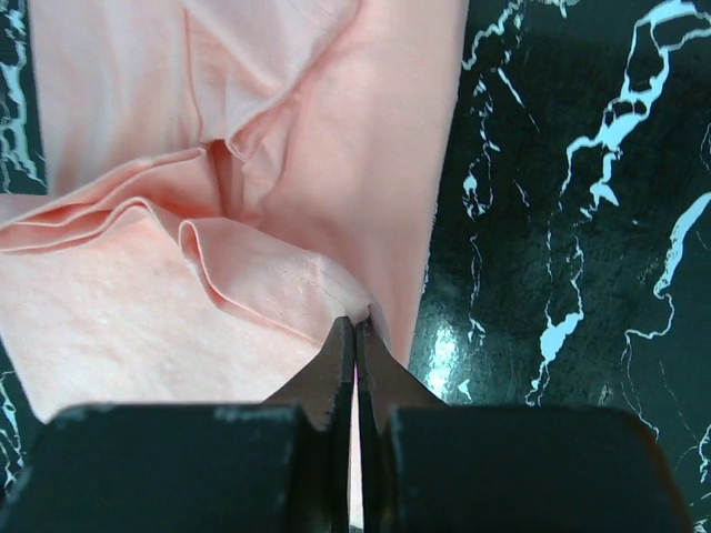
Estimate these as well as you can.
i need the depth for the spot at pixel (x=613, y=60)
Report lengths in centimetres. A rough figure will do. 18
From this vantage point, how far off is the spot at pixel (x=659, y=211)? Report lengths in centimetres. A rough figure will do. 19
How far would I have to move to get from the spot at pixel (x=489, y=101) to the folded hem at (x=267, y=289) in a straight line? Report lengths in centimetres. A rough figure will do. 13
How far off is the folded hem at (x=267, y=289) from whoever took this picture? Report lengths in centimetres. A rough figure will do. 16
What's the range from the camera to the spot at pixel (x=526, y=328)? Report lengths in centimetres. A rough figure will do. 21
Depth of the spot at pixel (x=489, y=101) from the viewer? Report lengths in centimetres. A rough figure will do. 19
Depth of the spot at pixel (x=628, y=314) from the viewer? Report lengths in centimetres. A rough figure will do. 20
